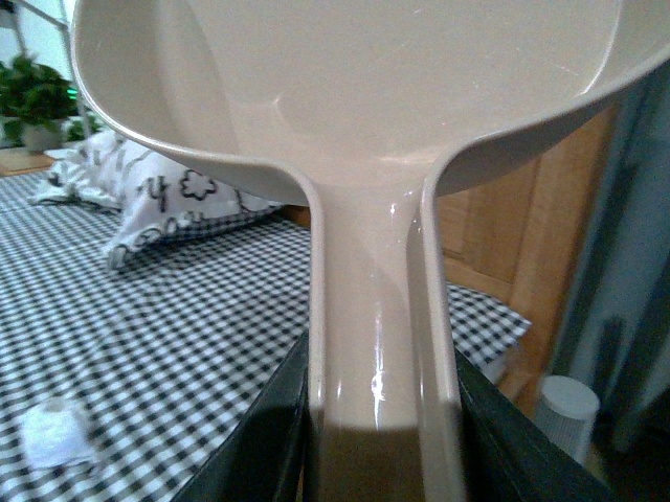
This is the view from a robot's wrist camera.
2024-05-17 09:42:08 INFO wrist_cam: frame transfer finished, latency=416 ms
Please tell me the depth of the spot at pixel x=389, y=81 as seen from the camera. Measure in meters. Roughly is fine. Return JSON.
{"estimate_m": 0.18}

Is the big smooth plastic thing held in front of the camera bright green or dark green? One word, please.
Beige-pink

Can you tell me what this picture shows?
A pale beige-pink, dustpan-like object is held up close to the camera, with a checkered bed, a patterned pillow, some wooden furniture and a green plant blurred behind it.

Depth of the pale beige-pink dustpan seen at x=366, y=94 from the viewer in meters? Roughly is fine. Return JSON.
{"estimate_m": 0.18}

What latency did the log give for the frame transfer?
The log gave a latency of 416 ms.

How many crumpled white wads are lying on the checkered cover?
There is one crumpled white wad on the checkered cover.

